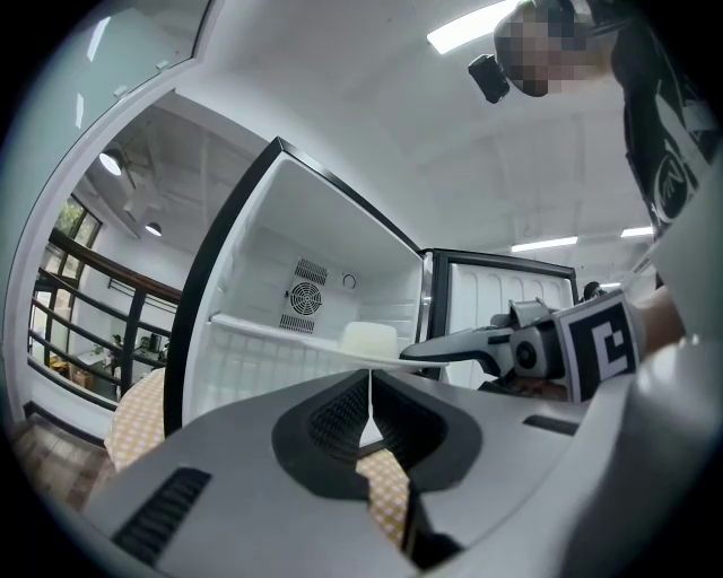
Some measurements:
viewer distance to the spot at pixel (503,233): 295 cm
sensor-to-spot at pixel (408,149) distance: 207 cm
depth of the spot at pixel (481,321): 32 cm
